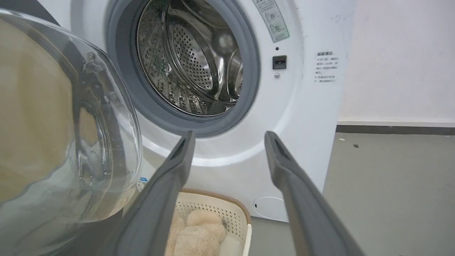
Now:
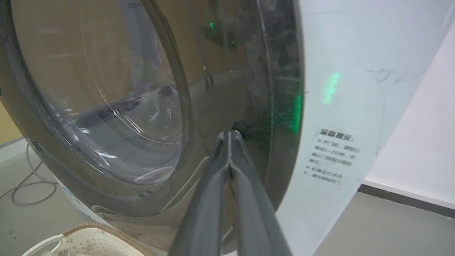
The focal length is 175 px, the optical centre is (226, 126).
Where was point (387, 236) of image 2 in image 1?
[414, 162]
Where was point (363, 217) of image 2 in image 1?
[389, 152]
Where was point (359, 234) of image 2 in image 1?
[388, 164]
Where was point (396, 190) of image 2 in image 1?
[415, 123]
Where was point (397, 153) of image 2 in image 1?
[407, 89]
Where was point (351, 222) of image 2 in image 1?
[380, 157]
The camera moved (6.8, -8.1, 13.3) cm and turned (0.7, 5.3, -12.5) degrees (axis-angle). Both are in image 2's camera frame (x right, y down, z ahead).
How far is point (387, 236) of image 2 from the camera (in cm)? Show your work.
Same point in image 1: (414, 162)
Lens distortion: too large to triangulate
Depth ≈ 56.0 cm
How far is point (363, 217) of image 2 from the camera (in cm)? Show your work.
Same point in image 1: (389, 152)
Lens distortion: too large to triangulate
Depth ≈ 62.2 cm
